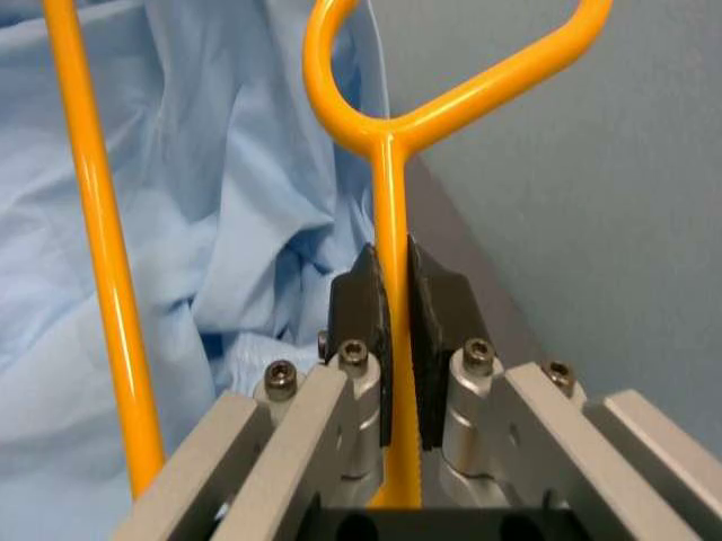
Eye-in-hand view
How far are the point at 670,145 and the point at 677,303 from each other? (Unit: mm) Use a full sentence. The Euclidean distance from the point at 670,145 to the point at 677,303 measures 132 mm.
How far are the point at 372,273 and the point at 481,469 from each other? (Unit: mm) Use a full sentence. The Euclidean distance from the point at 372,273 to the point at 481,469 measures 52 mm.
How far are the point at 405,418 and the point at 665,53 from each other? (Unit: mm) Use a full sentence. The Euclidean distance from the point at 405,418 to the point at 665,53 measures 455 mm.
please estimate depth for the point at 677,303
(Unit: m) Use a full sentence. Measured from the camera, the point at 677,303 is 0.408 m away.
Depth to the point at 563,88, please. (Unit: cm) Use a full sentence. The camera sees the point at 563,88 at a depth of 44.7 cm.
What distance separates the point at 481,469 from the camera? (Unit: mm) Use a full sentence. In camera coordinates, the point at 481,469 has a depth of 90 mm.
